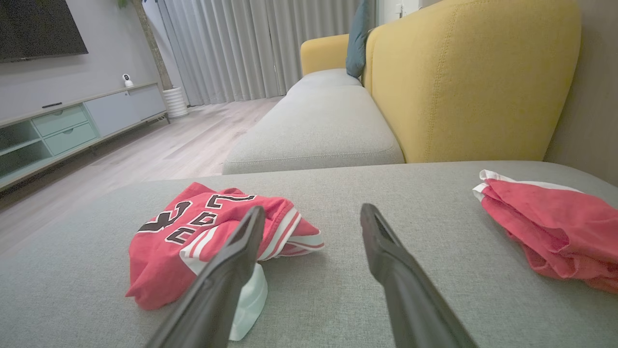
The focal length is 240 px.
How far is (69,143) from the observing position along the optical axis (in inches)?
73.65

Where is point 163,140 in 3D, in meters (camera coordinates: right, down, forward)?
(-1.470, -0.540, 2.357)

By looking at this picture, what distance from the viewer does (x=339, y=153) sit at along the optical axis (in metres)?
0.681

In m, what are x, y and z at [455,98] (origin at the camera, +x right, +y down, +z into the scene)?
(0.321, -0.211, 0.516)

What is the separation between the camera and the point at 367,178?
0.448 m

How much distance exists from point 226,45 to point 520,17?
12.923 ft

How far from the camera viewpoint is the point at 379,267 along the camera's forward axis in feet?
0.279

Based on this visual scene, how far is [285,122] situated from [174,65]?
3.790 metres

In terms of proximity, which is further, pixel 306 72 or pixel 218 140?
pixel 306 72

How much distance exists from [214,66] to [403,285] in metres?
4.392

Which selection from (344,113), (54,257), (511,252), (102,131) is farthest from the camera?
(102,131)

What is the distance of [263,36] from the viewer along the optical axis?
337.4 cm

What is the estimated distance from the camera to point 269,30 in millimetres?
3326

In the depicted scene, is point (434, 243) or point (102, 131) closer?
point (434, 243)

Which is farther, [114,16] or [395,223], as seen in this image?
[114,16]

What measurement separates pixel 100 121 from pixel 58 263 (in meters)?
2.471

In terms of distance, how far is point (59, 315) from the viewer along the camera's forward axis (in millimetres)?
277

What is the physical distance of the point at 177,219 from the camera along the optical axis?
0.281 metres

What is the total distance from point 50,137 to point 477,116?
268.2 cm

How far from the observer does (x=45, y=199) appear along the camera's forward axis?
151.8 centimetres

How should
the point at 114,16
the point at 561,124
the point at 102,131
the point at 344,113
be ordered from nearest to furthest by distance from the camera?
the point at 561,124 → the point at 344,113 → the point at 102,131 → the point at 114,16

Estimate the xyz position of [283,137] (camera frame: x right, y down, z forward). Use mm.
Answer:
(-86, -185, 778)

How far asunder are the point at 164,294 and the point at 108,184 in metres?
1.804
